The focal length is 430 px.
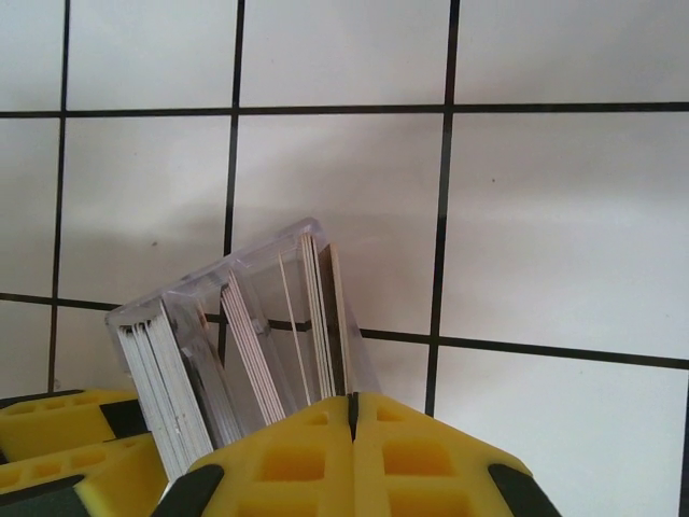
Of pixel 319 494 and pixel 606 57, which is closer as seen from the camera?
pixel 319 494

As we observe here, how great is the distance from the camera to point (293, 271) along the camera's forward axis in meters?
0.195

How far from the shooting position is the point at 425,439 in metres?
0.070

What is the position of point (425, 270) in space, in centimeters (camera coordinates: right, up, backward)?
(3.5, -0.3, -18.5)

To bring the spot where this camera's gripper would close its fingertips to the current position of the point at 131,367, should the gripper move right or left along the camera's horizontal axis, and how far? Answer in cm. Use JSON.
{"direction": "left", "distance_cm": 7.7}

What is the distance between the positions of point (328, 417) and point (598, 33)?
0.602 feet

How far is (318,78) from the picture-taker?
0.194m

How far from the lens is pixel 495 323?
0.179 m

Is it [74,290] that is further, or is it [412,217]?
[74,290]

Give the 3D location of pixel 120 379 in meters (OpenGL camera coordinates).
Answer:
(-0.116, -0.060, -0.218)

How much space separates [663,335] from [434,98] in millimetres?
133

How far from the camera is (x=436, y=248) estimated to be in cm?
18.4

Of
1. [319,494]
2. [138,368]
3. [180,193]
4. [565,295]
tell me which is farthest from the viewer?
[180,193]

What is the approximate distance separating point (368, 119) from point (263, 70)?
57 mm

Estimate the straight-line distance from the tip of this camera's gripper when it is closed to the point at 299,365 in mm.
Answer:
105

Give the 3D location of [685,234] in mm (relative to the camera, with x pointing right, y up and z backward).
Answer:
(133, 11, -164)

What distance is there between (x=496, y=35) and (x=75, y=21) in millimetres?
212

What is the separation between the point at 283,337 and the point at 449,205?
95 millimetres

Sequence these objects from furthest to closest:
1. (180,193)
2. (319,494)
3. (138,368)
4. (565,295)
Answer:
(180,193), (565,295), (138,368), (319,494)

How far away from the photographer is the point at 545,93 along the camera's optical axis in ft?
0.570

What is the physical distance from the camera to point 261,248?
19.6 cm

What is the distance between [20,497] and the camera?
123 mm

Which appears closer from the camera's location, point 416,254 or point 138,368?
point 138,368

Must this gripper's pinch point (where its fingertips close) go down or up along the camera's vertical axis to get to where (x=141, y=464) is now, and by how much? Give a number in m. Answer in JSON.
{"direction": "down", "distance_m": 0.037}

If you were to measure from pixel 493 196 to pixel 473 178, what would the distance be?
12 mm

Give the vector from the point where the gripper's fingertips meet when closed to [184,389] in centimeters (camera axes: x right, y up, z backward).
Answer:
(-5.8, -1.0, -5.5)

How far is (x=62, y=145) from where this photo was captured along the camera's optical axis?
22.5 centimetres
